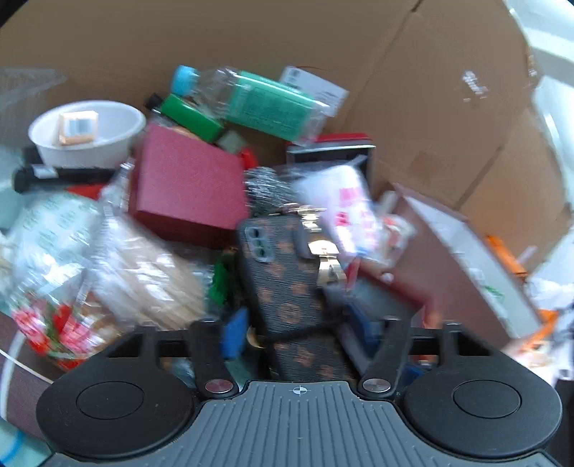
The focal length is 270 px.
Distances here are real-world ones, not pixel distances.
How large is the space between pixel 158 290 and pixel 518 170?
718mm

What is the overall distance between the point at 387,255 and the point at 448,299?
0.10 meters

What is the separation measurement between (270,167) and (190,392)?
0.28 m

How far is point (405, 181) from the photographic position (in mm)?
416

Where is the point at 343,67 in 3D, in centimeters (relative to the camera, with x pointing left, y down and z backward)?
(-5.6, -21.2, -26.9)

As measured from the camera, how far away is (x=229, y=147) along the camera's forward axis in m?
0.25

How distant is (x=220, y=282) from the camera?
163 millimetres

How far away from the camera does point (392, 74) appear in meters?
0.28

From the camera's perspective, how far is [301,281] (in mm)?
153

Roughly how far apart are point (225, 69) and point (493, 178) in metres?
0.56

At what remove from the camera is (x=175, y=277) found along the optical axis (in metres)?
0.14

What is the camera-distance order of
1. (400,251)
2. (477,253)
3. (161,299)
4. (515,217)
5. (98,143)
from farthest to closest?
(515,217)
(477,253)
(400,251)
(98,143)
(161,299)

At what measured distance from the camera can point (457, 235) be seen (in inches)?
20.94

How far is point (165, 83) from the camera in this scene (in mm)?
232

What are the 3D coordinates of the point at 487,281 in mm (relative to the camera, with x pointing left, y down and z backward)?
(-387, 75, -443)

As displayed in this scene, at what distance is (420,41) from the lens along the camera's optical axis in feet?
0.82

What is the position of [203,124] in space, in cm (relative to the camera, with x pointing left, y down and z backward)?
(8.8, -11.3, -22.6)

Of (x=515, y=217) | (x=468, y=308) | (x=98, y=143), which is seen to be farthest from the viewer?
(x=515, y=217)

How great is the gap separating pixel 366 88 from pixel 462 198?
33.9 centimetres

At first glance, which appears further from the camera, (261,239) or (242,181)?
(242,181)

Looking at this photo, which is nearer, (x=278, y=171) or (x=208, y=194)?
(x=208, y=194)

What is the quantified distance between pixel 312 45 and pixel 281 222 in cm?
22.7

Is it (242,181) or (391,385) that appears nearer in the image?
(391,385)
